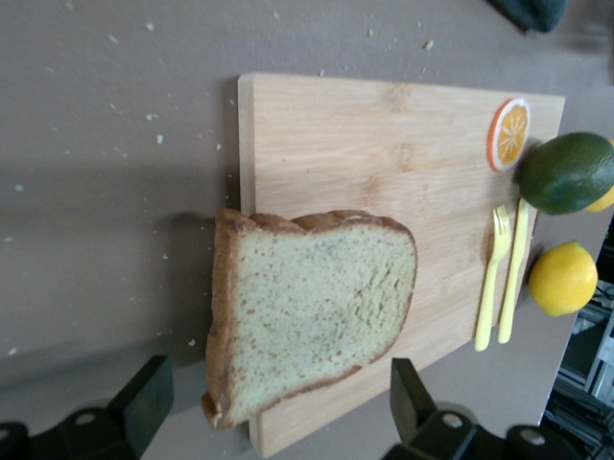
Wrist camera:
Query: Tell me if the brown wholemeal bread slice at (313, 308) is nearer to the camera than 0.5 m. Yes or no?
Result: Yes
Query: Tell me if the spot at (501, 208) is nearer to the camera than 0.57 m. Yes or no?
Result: Yes
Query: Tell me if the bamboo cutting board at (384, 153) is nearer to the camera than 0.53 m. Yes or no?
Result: Yes
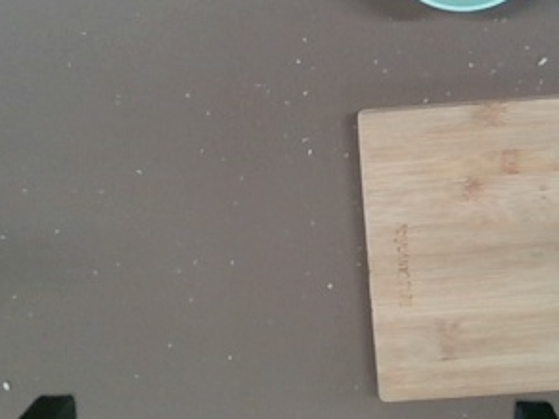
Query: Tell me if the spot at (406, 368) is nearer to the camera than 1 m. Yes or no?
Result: Yes
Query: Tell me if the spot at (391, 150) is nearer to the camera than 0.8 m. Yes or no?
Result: Yes
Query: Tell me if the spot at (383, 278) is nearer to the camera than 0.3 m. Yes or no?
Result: No
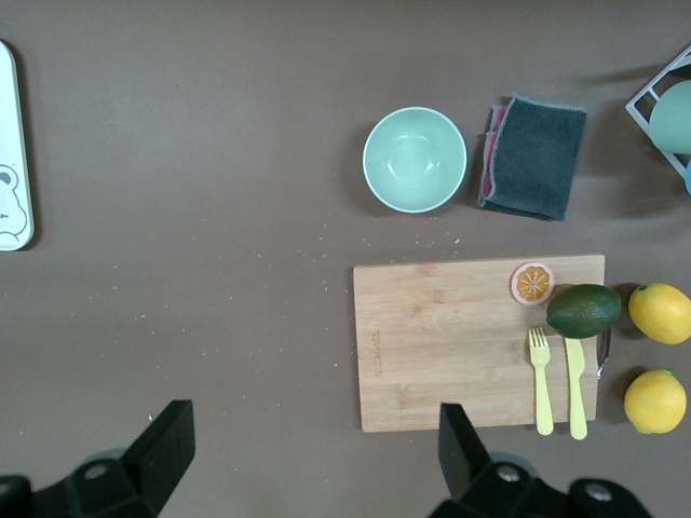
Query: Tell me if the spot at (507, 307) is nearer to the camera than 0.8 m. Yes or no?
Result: Yes
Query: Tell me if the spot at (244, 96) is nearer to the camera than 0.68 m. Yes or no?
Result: Yes
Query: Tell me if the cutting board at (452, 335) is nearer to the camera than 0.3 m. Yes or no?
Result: No
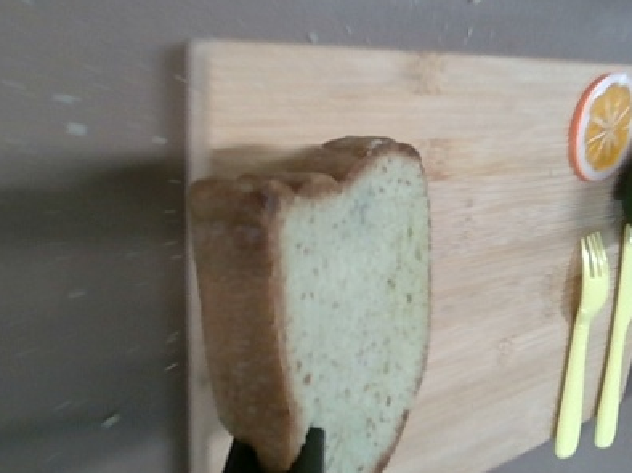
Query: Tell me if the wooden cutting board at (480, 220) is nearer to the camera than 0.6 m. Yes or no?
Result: Yes
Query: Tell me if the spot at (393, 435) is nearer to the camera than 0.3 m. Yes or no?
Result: Yes
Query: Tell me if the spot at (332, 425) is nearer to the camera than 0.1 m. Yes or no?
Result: No
